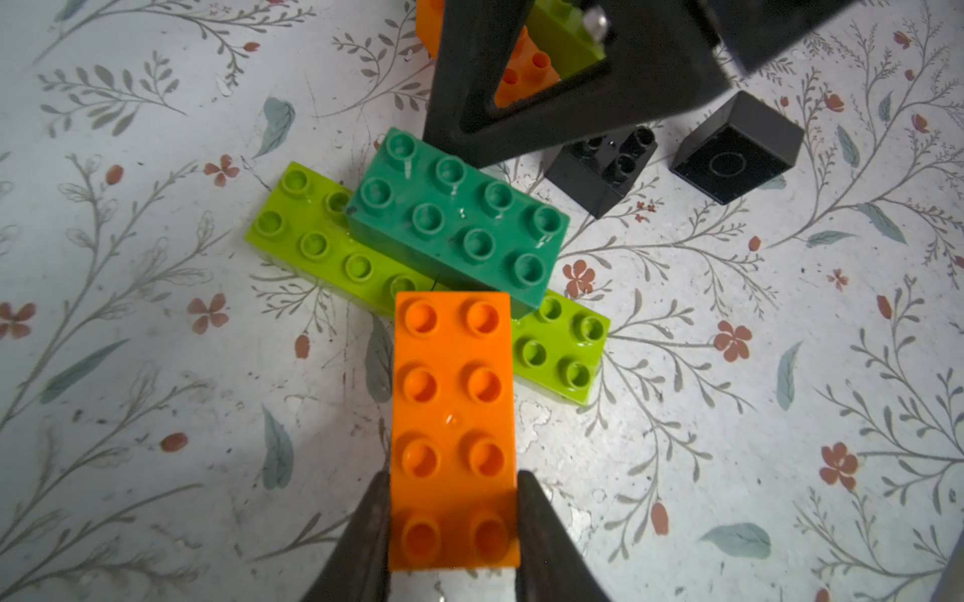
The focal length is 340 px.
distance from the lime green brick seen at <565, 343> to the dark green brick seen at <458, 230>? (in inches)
about 2.0 in
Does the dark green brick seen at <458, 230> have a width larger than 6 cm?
no
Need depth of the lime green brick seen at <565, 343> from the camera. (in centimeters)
about 11.3 cm
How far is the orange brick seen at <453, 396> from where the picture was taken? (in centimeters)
about 8.1 cm
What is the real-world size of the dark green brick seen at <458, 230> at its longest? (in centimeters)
about 5.7 cm
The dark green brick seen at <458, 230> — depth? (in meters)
about 0.095 m
